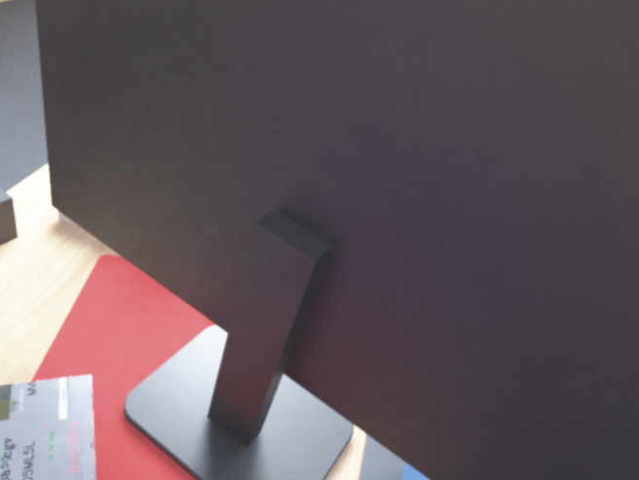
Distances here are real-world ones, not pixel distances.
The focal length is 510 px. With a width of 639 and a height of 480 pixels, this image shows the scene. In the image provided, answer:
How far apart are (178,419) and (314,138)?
0.34 m

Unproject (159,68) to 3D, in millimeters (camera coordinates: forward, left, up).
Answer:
(391, 124, 133)

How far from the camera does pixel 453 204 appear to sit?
0.32m

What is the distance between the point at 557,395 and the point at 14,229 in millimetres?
654

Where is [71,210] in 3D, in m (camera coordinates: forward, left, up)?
(0.546, 0.274, 0.032)

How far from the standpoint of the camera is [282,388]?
0.59m

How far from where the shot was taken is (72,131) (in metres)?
0.48

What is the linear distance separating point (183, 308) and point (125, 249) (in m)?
0.15

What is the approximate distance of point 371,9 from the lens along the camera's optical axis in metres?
0.29

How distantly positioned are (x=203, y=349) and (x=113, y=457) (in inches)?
6.10

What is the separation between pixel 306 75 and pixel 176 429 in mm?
382

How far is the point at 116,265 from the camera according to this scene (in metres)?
0.68

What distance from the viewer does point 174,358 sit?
1.899 ft

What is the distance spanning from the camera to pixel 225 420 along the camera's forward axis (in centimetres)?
51.7

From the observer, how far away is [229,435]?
0.53 metres

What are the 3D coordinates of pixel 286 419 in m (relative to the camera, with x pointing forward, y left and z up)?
(0.560, 0.037, -0.201)

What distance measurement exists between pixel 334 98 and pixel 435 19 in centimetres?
7.7

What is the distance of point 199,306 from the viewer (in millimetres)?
500
